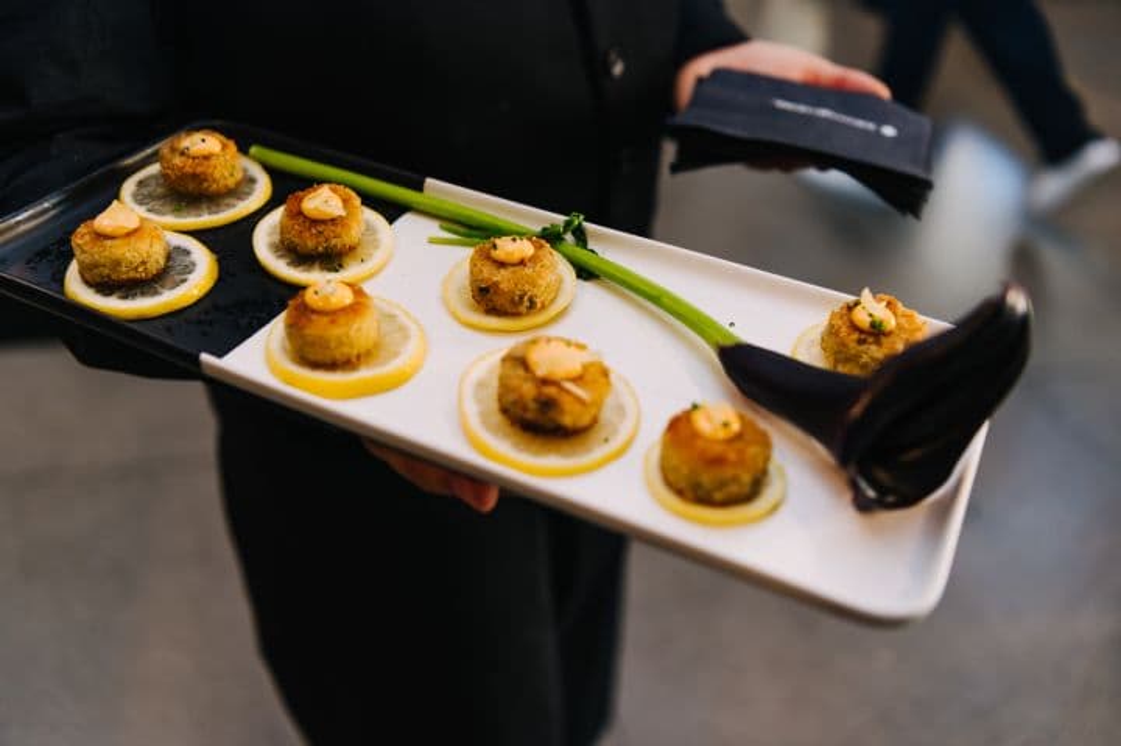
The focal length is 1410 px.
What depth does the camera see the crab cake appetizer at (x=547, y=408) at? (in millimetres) 492 millimetres
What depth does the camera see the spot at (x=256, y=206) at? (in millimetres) 600 millimetres
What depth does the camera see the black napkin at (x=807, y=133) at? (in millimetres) 606 millimetres
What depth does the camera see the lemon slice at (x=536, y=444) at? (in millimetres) 496 millimetres
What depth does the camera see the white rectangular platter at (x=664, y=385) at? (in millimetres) 526 millimetres
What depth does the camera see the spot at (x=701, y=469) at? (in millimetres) 468 millimetres
